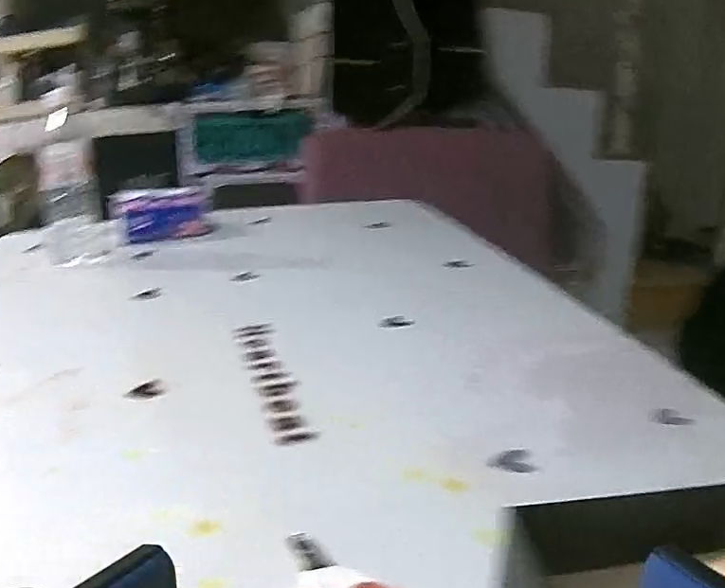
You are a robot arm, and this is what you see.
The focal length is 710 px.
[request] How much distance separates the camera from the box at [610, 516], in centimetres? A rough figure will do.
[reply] 29 cm
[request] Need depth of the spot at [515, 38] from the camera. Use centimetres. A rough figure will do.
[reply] 203 cm
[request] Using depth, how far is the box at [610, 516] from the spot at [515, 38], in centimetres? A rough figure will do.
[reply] 198 cm
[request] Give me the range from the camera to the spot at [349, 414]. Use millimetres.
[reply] 500 mm
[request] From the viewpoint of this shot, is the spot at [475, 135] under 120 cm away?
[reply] No
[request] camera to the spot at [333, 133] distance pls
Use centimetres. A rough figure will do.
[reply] 186 cm
